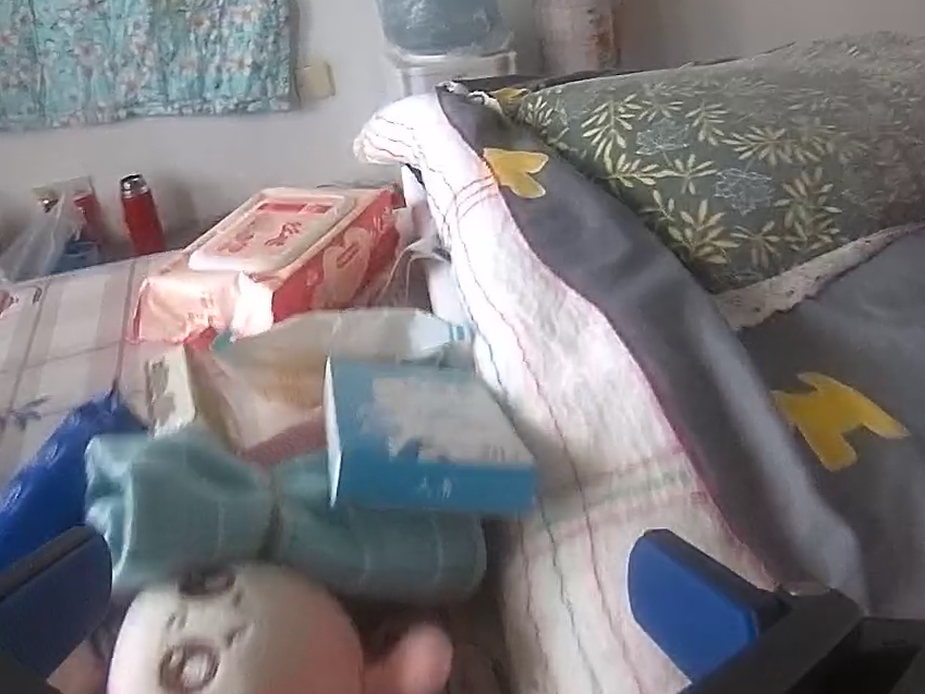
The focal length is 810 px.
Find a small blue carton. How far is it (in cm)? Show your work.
Position in the image: (413, 436)
Edge pixels: (327, 432), (524, 445)
Size in pixels = √((524 - 327)² + (445 - 432)²) = 197 px
Real size ≈ 7.1 cm
Depth = focal length · real size / size in pixels = 810 · 7.1 / 197 = 29.2 cm
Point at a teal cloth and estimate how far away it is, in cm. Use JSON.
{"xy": [178, 506], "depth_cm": 24.8}
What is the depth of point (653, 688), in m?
0.21
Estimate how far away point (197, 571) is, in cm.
24.8
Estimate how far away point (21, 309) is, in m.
0.63
